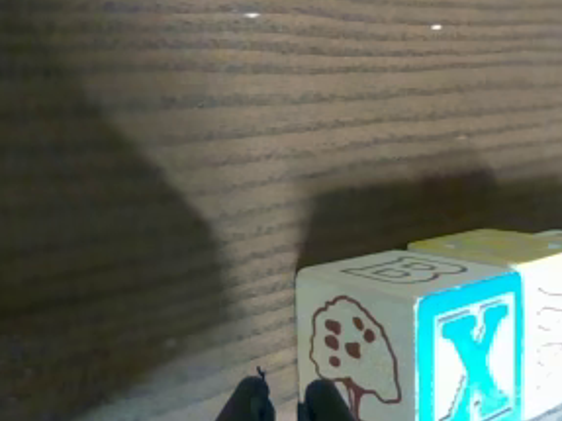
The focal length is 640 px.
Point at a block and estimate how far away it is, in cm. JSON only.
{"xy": [406, 314], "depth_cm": 10.2}
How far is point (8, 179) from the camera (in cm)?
9.0
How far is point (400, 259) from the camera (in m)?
0.13
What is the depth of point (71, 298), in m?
0.10
